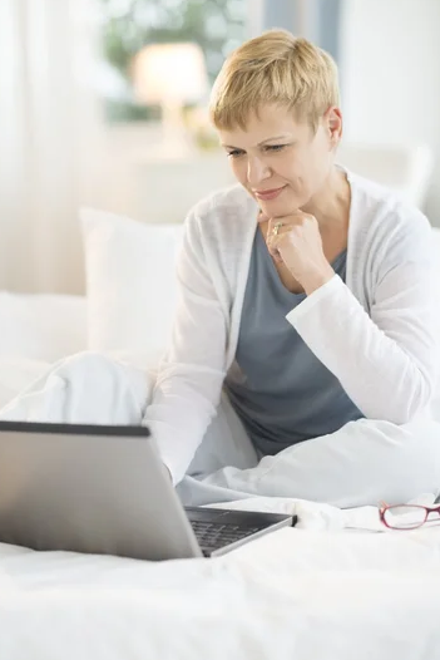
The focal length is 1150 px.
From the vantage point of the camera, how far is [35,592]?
3.90 ft

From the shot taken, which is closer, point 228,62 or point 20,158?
point 228,62

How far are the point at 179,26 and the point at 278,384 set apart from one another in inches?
138

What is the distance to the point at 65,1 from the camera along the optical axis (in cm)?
321

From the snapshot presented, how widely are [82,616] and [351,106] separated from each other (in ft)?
10.3

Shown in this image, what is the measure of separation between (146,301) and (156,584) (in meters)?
1.44

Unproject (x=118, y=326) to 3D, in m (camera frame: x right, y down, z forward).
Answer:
(-0.23, -0.01, 2.58)

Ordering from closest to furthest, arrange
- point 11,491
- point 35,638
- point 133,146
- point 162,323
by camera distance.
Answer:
point 35,638 < point 11,491 < point 162,323 < point 133,146

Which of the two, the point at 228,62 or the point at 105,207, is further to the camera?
the point at 105,207

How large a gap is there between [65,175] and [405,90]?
1.34m

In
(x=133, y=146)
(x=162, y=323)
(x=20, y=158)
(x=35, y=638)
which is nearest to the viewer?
(x=35, y=638)

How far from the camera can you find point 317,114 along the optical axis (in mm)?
1811

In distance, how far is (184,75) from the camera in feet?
14.9

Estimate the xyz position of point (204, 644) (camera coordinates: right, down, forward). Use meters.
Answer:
(-0.01, 0.30, 1.10)

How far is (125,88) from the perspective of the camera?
5223 millimetres

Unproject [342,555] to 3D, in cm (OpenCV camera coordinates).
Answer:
(14, 26, 134)

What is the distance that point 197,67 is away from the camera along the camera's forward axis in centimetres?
461

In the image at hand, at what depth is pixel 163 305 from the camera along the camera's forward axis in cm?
263

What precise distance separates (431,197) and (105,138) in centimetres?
95

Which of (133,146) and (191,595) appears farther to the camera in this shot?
(133,146)

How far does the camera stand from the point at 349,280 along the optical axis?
6.18 feet

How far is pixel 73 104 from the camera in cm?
327

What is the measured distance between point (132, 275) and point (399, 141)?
1673mm
